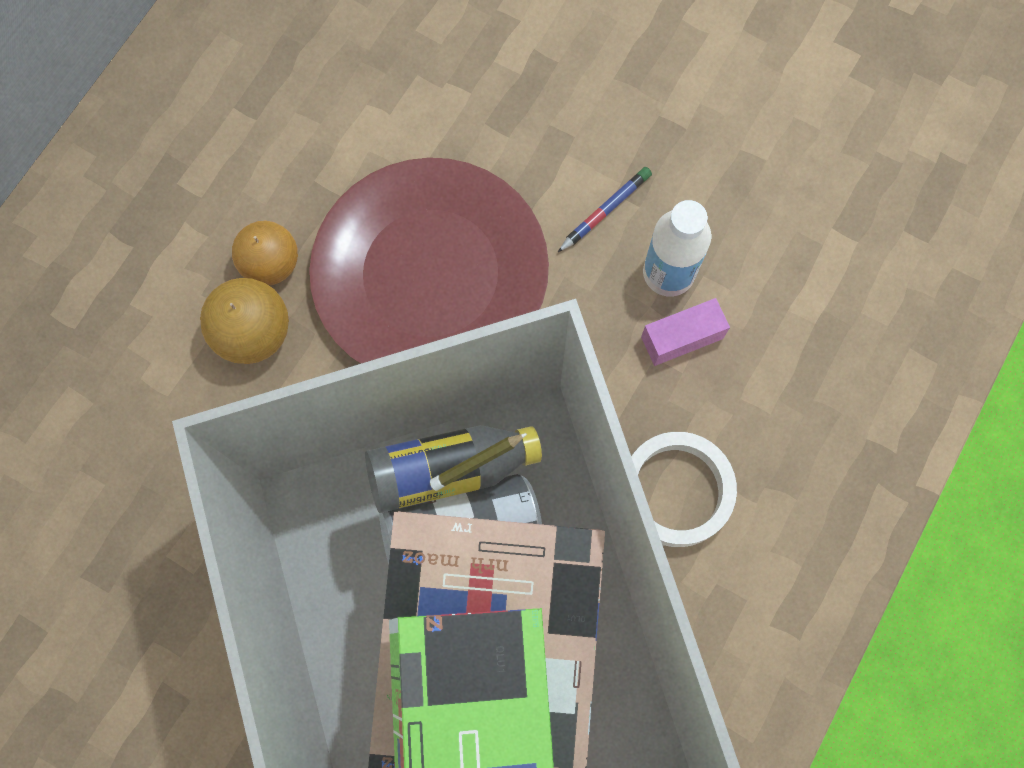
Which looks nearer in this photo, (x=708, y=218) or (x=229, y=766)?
(x=229, y=766)

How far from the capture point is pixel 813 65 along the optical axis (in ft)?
3.468

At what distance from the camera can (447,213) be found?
3.335ft

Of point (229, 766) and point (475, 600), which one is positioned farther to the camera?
point (229, 766)

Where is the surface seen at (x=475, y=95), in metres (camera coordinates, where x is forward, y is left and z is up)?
(1.053, 0.036, 0.288)

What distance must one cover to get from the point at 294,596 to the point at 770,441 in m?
0.448

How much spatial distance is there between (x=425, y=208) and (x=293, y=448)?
0.278 meters

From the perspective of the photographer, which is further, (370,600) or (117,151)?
(117,151)

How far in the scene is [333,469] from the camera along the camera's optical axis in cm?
95.5

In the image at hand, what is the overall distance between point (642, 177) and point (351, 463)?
388 millimetres

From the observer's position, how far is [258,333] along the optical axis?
92.7 centimetres

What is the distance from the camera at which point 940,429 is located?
0.960 m

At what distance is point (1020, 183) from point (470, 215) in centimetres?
53.3

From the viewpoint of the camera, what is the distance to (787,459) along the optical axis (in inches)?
37.58

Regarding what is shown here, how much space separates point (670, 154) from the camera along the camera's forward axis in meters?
1.034

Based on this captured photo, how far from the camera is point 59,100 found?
1.031 metres

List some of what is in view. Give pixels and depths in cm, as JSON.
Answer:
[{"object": "pencil", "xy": [475, 461], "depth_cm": 79.0}, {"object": "bottle", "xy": [677, 249], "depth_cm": 90.1}]

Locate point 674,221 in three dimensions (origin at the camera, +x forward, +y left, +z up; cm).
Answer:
(87.9, -13.5, 13.5)
